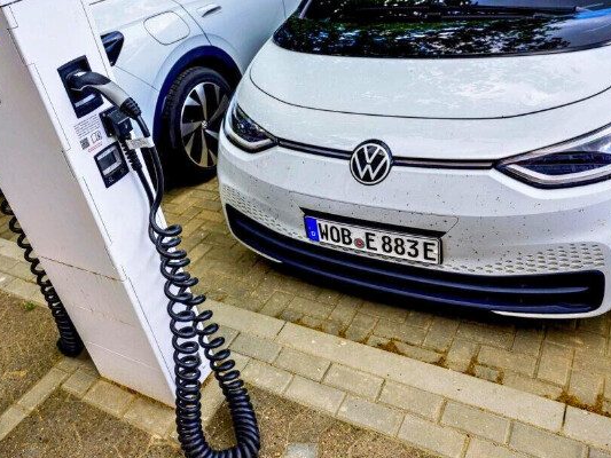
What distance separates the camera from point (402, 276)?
8.08 ft

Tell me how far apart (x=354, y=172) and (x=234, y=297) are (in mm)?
1150

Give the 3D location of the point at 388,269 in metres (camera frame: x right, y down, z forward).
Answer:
(0.37, 0.18, 2.50)

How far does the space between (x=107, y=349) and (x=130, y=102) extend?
1.24 meters

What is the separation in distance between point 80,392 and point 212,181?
2122 mm

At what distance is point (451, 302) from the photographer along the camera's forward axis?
245cm

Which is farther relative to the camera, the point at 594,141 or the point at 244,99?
the point at 244,99

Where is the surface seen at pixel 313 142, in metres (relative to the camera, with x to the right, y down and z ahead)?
(0.03, -0.39, 2.45)

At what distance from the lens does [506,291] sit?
232cm

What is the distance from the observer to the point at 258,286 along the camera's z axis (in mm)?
3124

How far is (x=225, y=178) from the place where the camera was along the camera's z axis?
2.88 m

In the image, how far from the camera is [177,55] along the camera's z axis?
3.76 metres

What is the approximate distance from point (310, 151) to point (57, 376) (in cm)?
165

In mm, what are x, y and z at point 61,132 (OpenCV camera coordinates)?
(-753, -299, 1654)

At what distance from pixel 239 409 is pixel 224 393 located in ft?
0.28

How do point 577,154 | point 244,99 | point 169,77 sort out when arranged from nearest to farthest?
1. point 577,154
2. point 244,99
3. point 169,77

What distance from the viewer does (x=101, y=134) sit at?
1787 mm

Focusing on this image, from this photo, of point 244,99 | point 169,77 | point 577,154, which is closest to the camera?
point 577,154

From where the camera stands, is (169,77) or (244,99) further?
(169,77)

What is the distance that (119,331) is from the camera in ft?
7.34

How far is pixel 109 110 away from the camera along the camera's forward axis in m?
1.76

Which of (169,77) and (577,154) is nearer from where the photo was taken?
(577,154)

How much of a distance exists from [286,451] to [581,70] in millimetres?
1926
